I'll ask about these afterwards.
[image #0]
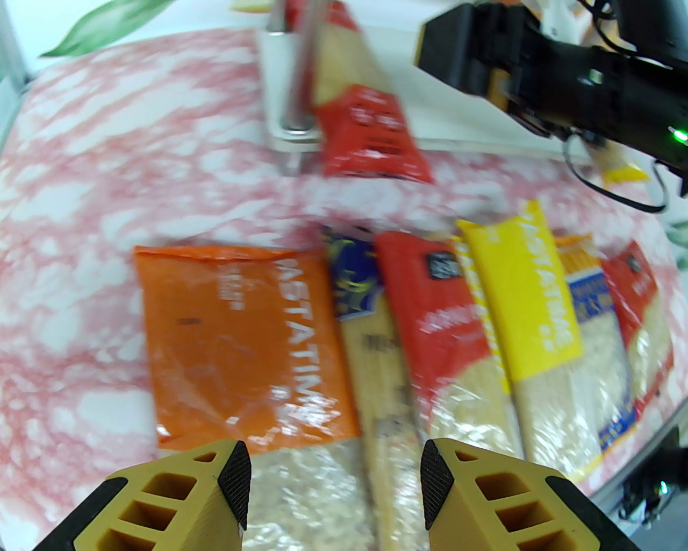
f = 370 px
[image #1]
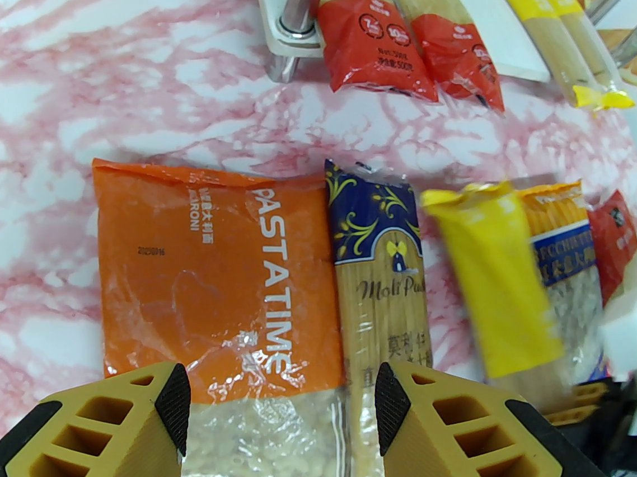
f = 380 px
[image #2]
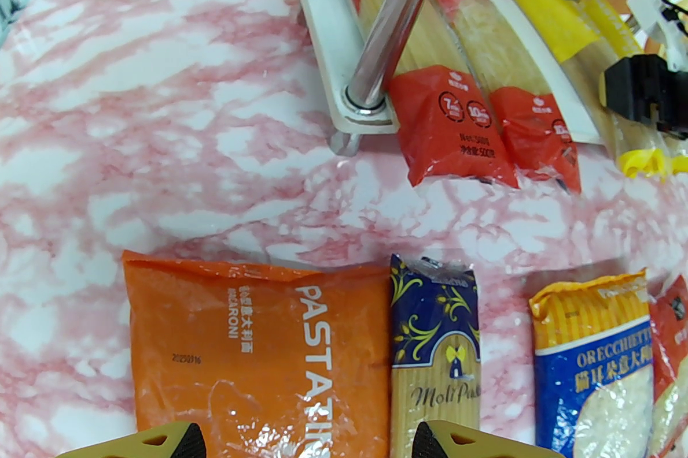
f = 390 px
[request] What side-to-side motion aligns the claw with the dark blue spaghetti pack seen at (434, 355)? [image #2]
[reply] right by 9.0 cm
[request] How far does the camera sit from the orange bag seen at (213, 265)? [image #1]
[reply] 21.2 cm
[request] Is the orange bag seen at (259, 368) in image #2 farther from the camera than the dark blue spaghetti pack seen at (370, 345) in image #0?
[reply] no
